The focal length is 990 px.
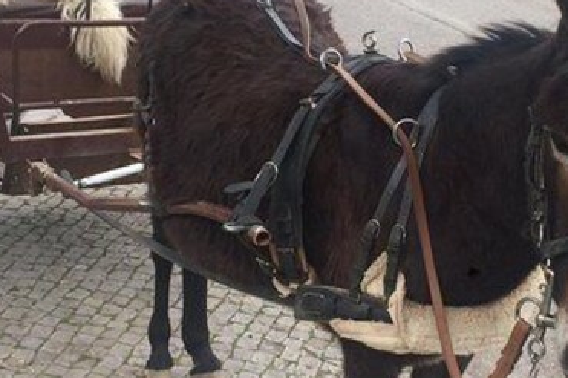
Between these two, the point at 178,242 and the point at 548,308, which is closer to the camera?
the point at 548,308

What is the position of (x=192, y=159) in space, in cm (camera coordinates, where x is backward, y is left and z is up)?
(-353, 32, 10)

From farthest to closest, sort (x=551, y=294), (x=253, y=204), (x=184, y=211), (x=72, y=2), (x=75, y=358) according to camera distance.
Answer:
(x=72, y=2), (x=75, y=358), (x=184, y=211), (x=253, y=204), (x=551, y=294)

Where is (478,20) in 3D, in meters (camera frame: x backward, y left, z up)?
(-10.98, -2.18, 1.89)

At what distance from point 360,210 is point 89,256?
300 cm

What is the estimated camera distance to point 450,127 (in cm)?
243

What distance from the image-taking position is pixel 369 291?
264 centimetres

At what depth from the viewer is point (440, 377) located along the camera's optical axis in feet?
9.70

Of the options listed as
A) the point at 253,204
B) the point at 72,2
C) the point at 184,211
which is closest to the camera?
the point at 253,204

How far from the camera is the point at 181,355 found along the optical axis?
462 cm

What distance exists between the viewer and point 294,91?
3.15 m

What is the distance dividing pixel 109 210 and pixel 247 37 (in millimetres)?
1021

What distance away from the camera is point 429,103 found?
8.25ft

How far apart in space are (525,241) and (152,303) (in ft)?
9.80

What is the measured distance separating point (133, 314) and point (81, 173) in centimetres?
74

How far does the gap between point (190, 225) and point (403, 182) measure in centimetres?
122

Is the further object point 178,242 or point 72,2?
point 72,2

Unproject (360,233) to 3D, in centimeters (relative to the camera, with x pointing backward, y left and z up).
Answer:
(-271, -21, -12)

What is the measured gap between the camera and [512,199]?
90.0 inches

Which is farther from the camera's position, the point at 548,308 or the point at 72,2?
the point at 72,2

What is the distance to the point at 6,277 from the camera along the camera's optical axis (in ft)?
17.0

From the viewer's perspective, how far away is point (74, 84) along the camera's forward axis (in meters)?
5.40

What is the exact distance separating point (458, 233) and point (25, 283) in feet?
10.5
